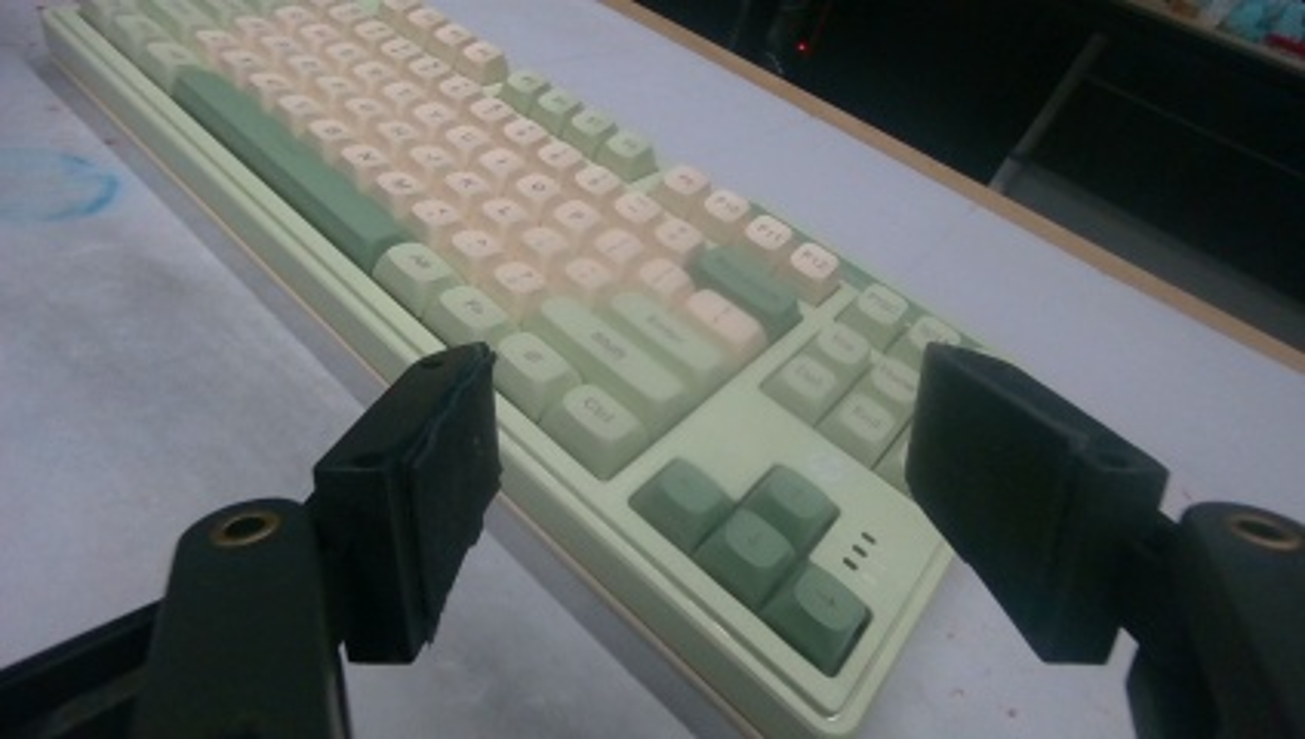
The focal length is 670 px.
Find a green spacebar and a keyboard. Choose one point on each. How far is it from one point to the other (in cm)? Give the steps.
Green spacebar: pixel (361, 226), depth ~ 19.3 cm
Keyboard: pixel (463, 210), depth ~ 21.5 cm
Difference across the image ~ 2.6 cm
Depth difference = 21.5 - 19.3 = 2.2 cm
Straight-line distance = sqrt(difference across the image**2 + depth difference**2) = sqrt(2.6**2 + 2.2**2) = 3.4 cm
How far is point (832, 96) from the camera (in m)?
1.744
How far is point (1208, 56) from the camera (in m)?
0.886
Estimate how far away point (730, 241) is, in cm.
23.4
